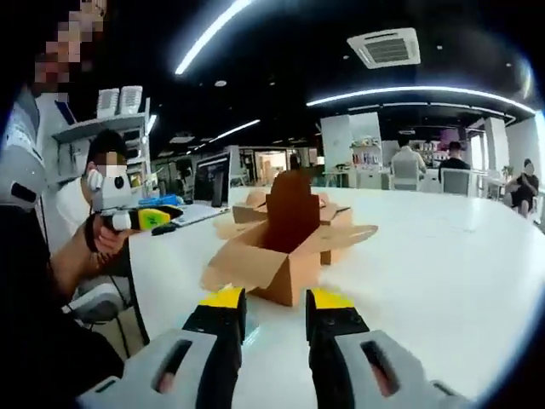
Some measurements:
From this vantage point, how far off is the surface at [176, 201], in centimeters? About 105.4 cm.
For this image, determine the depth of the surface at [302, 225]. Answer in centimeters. About 27.4 cm.
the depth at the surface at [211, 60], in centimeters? About 190.5 cm.
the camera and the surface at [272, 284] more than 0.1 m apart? Yes.
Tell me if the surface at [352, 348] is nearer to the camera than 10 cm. Yes.
